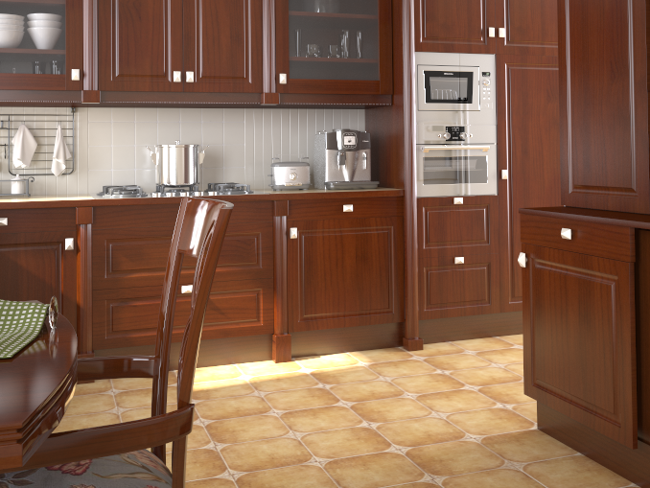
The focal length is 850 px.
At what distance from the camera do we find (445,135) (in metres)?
4.40

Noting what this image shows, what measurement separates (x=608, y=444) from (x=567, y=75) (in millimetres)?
1257

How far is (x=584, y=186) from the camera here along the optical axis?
2.93m

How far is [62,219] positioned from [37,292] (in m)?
0.34

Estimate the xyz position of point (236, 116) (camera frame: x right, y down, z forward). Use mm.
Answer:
(-487, -699, 4650)

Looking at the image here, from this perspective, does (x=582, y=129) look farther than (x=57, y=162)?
No

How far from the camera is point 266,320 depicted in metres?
4.21

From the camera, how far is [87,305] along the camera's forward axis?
3935 mm

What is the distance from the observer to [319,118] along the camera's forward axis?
15.7 feet

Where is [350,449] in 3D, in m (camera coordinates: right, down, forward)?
(0.09, 0.69, 3.00)

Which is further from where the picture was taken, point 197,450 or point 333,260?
point 333,260

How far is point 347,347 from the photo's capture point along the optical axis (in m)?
4.38

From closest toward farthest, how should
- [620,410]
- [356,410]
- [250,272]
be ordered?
[620,410], [356,410], [250,272]

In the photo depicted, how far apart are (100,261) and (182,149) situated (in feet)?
2.19

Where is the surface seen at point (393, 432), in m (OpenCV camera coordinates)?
(0.25, 0.67, 3.15)

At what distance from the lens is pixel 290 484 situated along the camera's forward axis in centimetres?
271

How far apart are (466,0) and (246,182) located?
5.10 feet

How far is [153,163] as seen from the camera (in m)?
4.24

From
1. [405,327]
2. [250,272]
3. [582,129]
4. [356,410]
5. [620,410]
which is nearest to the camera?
[620,410]

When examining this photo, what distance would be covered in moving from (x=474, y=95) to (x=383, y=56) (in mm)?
535

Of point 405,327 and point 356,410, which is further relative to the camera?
point 405,327

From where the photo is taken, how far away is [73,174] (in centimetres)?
444

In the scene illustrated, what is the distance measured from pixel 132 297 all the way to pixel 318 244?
909mm
